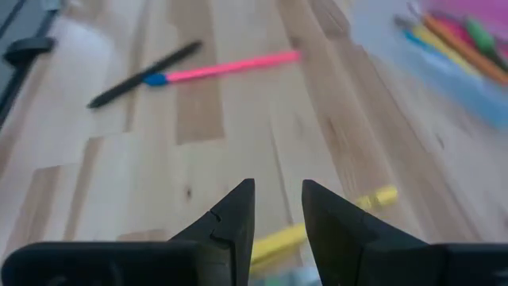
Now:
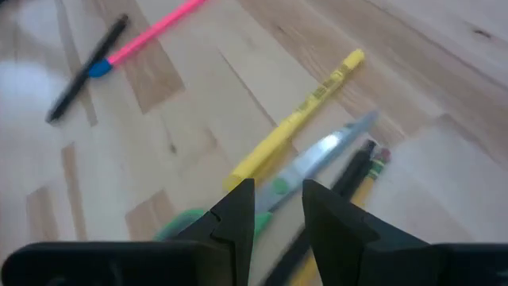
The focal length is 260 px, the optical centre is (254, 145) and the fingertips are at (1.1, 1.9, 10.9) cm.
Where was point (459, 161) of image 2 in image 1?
out of view
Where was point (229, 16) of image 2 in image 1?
[291, 91]
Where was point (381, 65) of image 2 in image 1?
[406, 205]
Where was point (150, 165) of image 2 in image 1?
[160, 198]
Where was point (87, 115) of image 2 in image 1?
[126, 117]
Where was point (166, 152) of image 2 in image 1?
[180, 193]
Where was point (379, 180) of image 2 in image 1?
out of view
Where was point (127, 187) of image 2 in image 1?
[130, 209]
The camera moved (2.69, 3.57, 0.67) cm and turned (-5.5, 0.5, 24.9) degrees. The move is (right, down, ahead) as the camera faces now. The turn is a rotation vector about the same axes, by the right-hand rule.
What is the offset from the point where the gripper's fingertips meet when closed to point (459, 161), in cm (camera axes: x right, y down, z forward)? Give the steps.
In image 1: out of view, so can't triangulate
Estimated depth ≈ 14.7 cm
Right of the camera ≈ 11.8 cm
Down from the camera ≈ 0.9 cm
Offset = (right, down, depth) - fingertips = (11.8, 0.9, 14.7) - (1.1, 1.9, 10.9) = (10.7, -1.0, 3.8) cm
Between the fingers? no
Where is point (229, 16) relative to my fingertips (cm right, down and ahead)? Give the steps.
In image 1: (291, 91)
Lens distortion: small
With the camera's turn undone = (291, 91) rotated by (5.5, -0.5, -24.9) degrees = (257, 55)
Disparity in y = 55 - 16 = 39 px
Pixels from centre = 55 - 145 = -90 px
Depth = (focal length × move down - pixels from centre × move ahead) / disparity = (260 × 3.57 - (-90) × 0.67) / 39 = (928.2 - (-60.3)) / 39 = 988.5 / 39 = 25.3 cm
Right of the camera ≈ -2.4 cm
Down from the camera ≈ -12.7 cm
Offset = (right, down, depth) - fingertips = (-2.4, -12.7, 25.3) - (1.1, 1.9, 10.9) = (-3.5, -14.6, 14.4) cm
Between the fingers? no
